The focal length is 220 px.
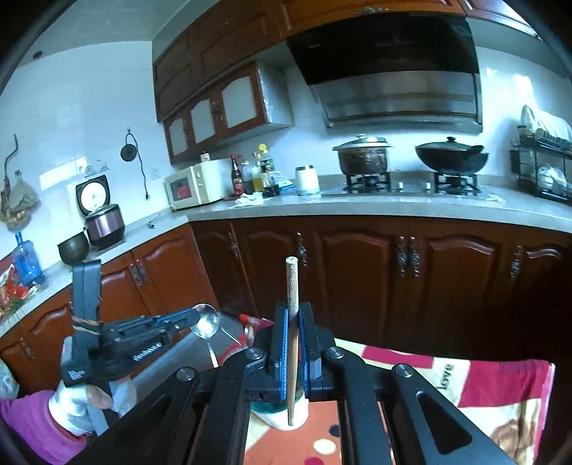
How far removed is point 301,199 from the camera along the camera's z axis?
868mm

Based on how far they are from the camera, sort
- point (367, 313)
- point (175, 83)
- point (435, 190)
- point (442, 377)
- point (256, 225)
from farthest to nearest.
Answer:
point (175, 83), point (256, 225), point (367, 313), point (435, 190), point (442, 377)

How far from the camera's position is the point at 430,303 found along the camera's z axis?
2.233 feet

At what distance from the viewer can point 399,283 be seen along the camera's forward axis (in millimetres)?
729

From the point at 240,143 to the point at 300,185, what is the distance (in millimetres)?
856

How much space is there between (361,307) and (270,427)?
2.101ft

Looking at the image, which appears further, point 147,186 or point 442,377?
point 147,186

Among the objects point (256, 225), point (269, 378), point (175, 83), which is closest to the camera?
point (269, 378)

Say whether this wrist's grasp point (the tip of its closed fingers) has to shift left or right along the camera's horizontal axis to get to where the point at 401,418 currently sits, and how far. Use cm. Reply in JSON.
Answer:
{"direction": "right", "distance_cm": 3.5}

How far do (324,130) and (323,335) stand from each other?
4.326 feet

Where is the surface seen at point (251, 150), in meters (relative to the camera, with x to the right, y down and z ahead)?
(-0.265, -0.754, 1.468)

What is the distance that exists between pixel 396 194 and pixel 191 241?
1158mm

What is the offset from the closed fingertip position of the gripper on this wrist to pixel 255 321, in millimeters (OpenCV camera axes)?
(-94, 154, 474)

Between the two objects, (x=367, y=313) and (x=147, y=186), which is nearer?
(x=367, y=313)

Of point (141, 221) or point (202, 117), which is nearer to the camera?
point (202, 117)

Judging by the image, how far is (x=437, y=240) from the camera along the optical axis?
1.948ft

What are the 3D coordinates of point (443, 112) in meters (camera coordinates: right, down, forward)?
(0.767, -0.694, 0.711)

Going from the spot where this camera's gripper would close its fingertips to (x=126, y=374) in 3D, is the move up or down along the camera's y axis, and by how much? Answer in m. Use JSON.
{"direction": "down", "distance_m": 0.063}

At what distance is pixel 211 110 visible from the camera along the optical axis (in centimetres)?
115.7

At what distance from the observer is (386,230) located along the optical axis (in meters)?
0.679

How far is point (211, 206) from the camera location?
4.134 ft

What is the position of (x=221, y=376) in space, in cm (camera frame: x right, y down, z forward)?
(-2.4, 4.4, 6.7)

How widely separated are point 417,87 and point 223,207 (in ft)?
3.866

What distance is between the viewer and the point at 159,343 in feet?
0.557

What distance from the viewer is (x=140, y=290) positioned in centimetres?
102.1

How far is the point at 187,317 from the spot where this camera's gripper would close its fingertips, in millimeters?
164

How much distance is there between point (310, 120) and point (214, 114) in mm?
616
